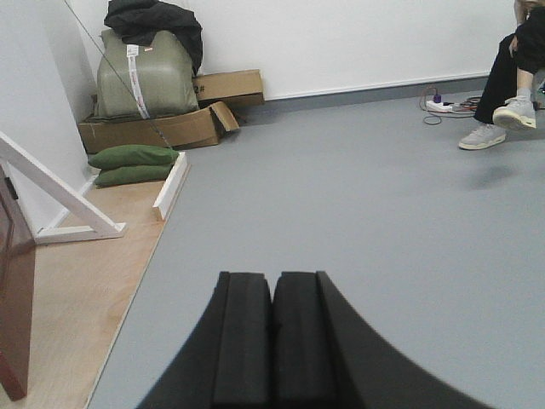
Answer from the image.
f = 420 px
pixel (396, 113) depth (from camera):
2.94 m
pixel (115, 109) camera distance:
2.61 m
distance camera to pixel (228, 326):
0.11 m
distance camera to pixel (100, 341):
1.34 m
